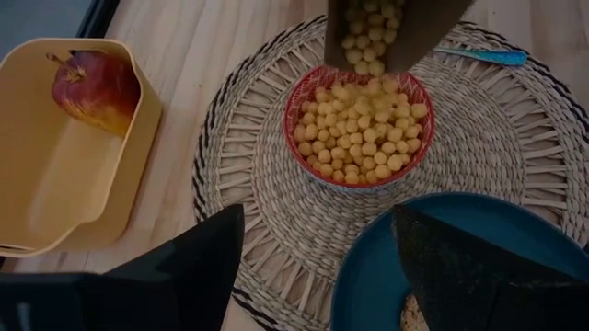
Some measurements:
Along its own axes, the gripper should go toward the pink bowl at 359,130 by four centimetres to the right and zero centimetres up.
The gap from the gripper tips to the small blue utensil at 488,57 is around thirty centimetres.
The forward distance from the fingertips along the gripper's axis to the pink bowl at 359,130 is fourteen centimetres.
